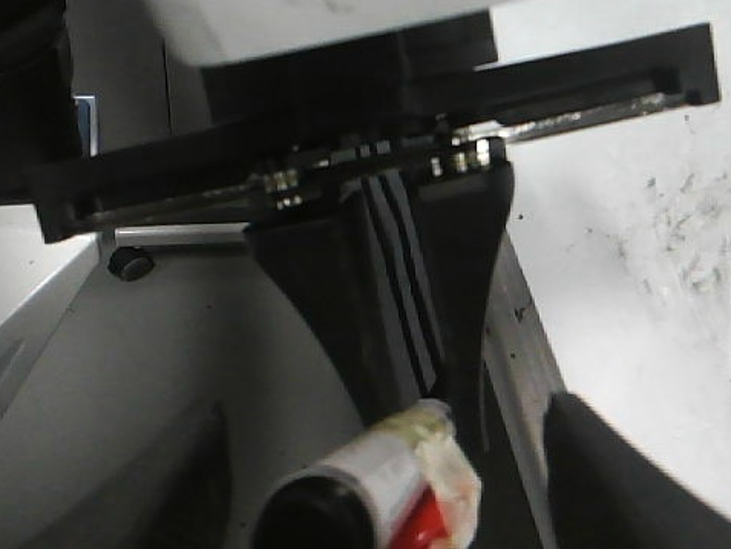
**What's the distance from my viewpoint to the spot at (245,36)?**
The z-distance from the camera to the spot at (245,36) is 93 millimeters.

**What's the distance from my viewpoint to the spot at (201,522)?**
The z-distance from the camera to the spot at (201,522) is 98 millimeters.

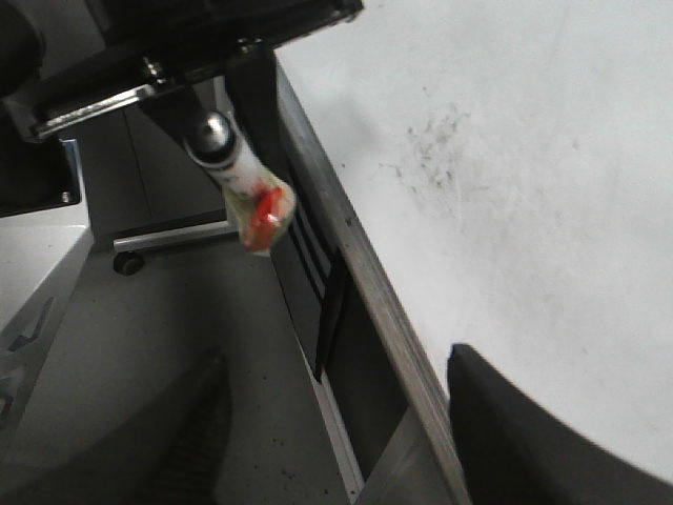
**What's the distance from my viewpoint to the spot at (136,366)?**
The z-distance from the camera to the spot at (136,366) is 1159 millimeters.

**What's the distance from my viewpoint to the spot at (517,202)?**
The z-distance from the camera to the spot at (517,202) is 261 millimeters.

